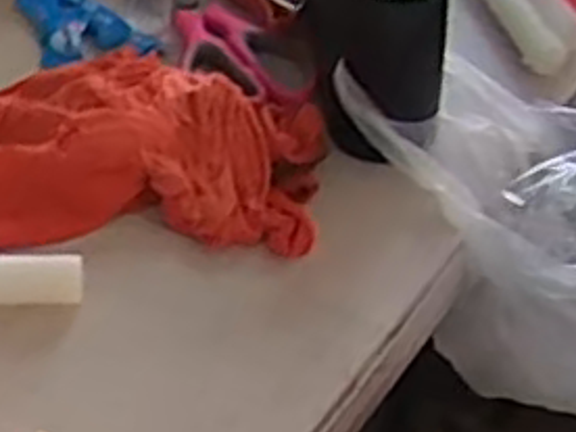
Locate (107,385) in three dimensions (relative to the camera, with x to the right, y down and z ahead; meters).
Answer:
(-0.082, 0.077, 0.526)

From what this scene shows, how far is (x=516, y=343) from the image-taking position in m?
0.664

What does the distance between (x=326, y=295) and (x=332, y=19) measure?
202mm

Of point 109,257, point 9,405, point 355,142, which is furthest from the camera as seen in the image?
point 355,142

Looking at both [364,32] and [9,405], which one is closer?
[9,405]

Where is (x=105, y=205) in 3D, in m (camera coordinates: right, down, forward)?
(-0.092, -0.005, 0.581)

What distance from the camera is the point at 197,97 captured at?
2.019 ft

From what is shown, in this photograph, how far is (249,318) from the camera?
0.561 meters

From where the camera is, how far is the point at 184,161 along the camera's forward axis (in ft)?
1.950

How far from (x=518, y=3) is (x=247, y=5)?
17.6cm

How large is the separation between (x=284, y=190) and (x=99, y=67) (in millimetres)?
132

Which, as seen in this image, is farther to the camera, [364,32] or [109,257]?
[364,32]

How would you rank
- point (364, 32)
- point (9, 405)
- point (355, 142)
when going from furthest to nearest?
point (364, 32)
point (355, 142)
point (9, 405)

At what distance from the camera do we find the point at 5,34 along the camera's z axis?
70.1cm

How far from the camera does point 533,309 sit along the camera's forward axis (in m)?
0.637

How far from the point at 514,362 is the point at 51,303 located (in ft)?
0.914

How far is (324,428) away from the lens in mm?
515

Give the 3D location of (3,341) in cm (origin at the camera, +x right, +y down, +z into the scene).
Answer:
(-13.1, 5.8, 53.2)

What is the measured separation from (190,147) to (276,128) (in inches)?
1.83

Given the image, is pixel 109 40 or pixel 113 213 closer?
pixel 113 213

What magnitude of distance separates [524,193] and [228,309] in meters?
0.176

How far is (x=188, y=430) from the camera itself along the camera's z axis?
51.7cm

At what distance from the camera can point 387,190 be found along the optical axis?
2.025 feet
